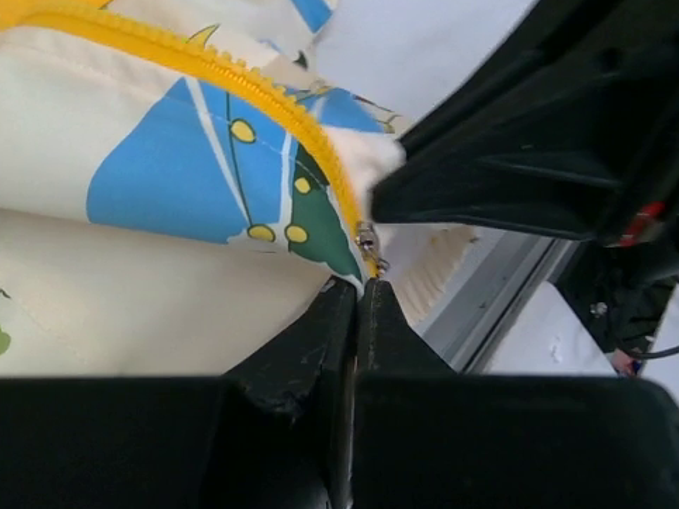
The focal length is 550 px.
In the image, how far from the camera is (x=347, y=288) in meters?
0.13

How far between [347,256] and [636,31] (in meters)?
0.10

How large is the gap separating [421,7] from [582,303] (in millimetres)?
273

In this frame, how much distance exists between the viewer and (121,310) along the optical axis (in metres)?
0.19

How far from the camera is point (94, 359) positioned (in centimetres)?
18.9

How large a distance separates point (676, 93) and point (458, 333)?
234 millimetres

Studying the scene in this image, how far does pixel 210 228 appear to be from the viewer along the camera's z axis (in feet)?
0.47

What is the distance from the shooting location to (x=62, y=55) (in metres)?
0.14

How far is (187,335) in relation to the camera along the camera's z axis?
192mm

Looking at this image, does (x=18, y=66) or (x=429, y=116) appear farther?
(x=429, y=116)

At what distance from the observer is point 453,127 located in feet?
0.52

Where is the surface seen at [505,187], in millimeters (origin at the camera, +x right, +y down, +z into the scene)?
(53, -21, 172)

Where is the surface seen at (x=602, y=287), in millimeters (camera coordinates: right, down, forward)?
(214, 27, 434)

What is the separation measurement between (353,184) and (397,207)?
0.048ft

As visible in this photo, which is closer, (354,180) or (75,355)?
(354,180)

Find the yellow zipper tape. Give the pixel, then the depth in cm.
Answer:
(273, 103), 13.9 cm

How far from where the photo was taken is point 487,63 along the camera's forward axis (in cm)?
16.2

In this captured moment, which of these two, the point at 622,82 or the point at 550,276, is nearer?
the point at 622,82
